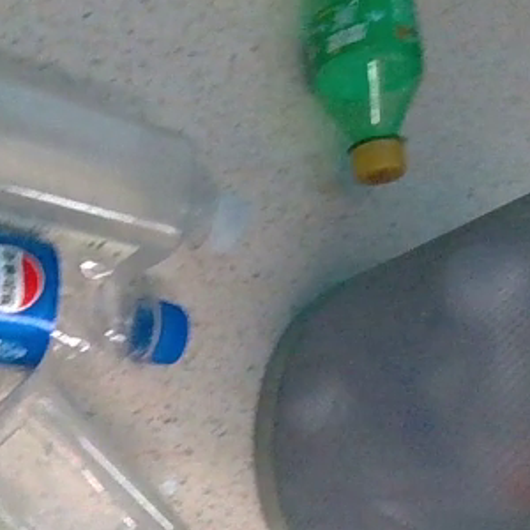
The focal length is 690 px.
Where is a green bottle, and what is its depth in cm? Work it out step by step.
Pixel: (361, 32)
Opposite edges: (309, 64), (422, 56)
Size in the image = sqrt((422 - 309)^2 + (64 - 56)^2) = 113 px
Physical size: about 6.1 cm
Distance from the camera = focal length * physical size / size in the image = 690 * 6.1 / 113 = 37.2 cm
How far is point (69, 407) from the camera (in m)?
0.263
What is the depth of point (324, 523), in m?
0.308
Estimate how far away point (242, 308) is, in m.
0.370
